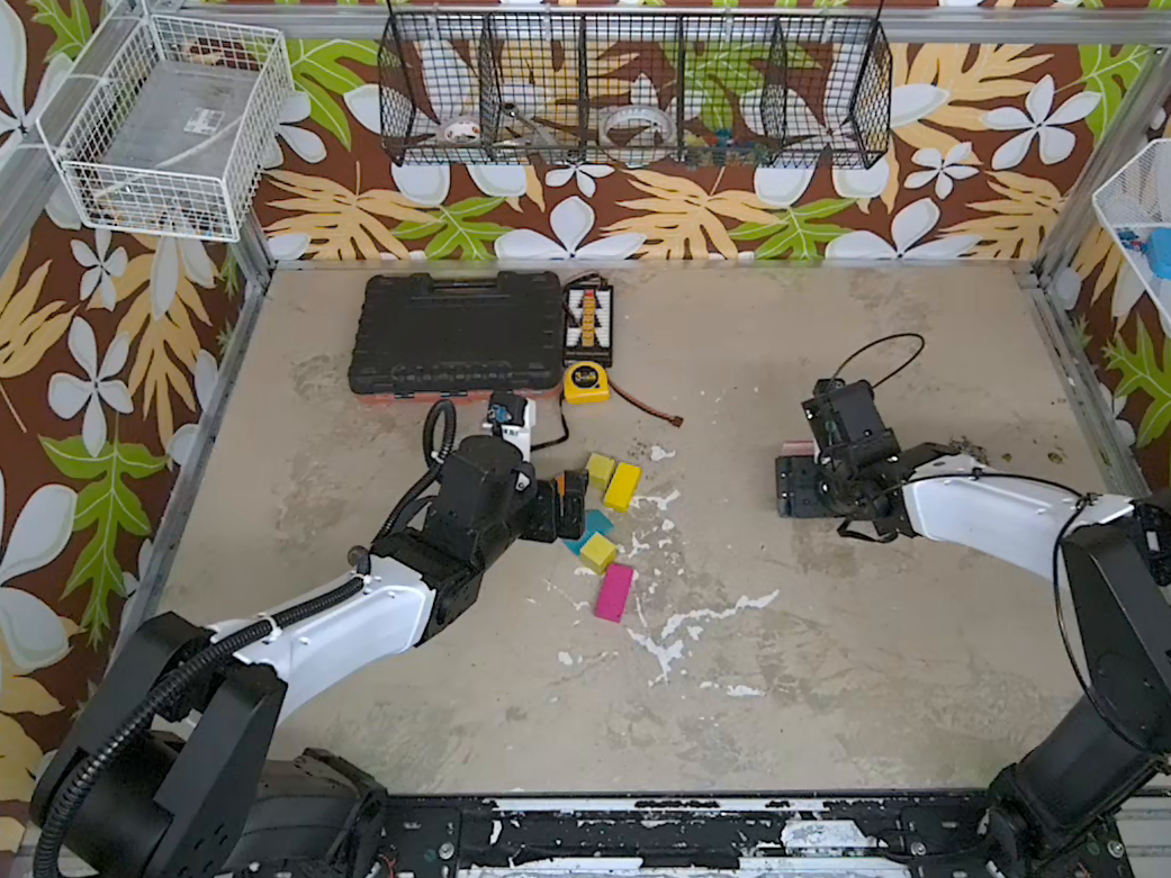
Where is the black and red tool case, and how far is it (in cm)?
(420, 336), 109.7 cm
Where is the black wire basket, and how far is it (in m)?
(527, 73), 1.007 m
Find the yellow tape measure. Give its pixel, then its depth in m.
(585, 381), 1.068 m
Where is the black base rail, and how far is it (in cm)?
(916, 845), 75.5 cm
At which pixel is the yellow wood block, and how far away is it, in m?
(619, 497), 0.976 m
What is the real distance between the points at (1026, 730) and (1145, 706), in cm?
40.4
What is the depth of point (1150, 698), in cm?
47.2
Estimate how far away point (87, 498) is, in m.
0.859
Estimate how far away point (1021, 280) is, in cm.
123.5
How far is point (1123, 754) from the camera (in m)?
0.535
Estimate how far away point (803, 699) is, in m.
0.845
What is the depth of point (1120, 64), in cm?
101.1
